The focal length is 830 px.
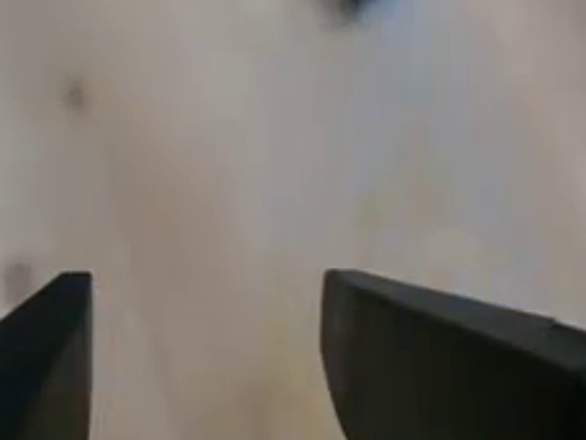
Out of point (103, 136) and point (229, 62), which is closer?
point (103, 136)

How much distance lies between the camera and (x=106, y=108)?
0.977ft

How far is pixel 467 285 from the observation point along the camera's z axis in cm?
31.3

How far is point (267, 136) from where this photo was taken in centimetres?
31.2

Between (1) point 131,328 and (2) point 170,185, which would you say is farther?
(2) point 170,185

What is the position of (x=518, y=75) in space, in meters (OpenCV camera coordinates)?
(0.087, -0.059, 0.351)

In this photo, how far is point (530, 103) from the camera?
34.8cm

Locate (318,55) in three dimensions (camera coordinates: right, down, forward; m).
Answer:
(0.009, -0.065, 0.330)

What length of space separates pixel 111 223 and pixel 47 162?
0.032m

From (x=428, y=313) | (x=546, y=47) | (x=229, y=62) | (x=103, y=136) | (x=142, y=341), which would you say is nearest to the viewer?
(x=428, y=313)

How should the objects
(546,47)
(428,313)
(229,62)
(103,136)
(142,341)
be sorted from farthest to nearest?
(546,47)
(229,62)
(103,136)
(142,341)
(428,313)

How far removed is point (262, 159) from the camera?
308 millimetres

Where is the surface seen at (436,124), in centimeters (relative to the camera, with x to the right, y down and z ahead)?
(5.3, -3.8, 33.3)

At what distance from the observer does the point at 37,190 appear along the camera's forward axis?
28.1 cm

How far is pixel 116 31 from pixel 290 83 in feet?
0.229

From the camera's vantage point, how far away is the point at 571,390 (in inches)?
2.80

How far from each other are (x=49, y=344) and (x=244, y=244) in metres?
0.212

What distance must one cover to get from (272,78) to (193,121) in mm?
37

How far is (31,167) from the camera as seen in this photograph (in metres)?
0.283

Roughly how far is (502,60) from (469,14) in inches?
0.92

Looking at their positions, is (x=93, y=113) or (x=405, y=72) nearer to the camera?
(x=93, y=113)

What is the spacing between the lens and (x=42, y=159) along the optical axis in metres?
0.285
